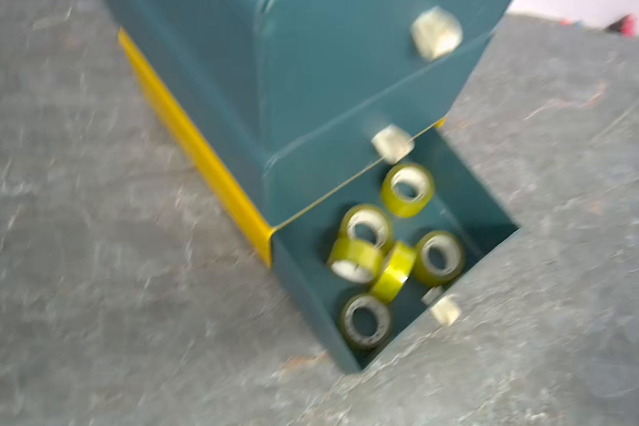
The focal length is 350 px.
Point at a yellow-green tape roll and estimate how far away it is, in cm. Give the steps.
Position in the image: (408, 174)
Edges: (389, 209), (423, 168)
Size in pixels = sqrt((423 - 389)^2 + (209 - 168)^2) = 53 px
Physical size: about 5.3 cm
Distance = focal length * physical size / size in pixels = 350 * 5.3 / 53 = 35.0 cm
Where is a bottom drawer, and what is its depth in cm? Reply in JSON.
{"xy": [463, 210], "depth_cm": 34.0}
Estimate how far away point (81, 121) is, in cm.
31.8
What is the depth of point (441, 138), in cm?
31.5
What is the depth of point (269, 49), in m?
0.114
